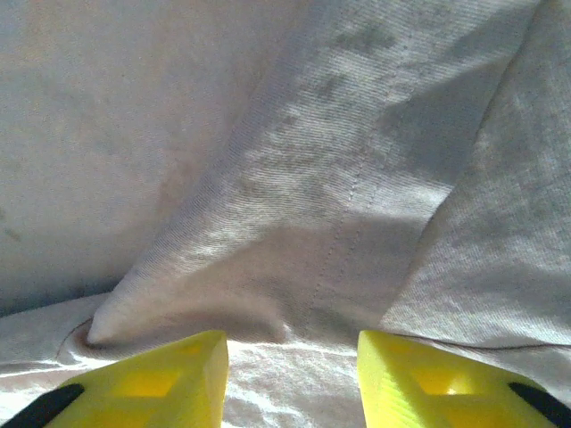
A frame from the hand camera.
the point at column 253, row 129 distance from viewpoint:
11.0 cm.
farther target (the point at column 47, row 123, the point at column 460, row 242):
The point at column 47, row 123.
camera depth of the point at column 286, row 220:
11.8 cm.
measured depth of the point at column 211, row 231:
12.3 cm.
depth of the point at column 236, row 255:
13.1 cm.
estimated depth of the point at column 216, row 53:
11.1 cm.
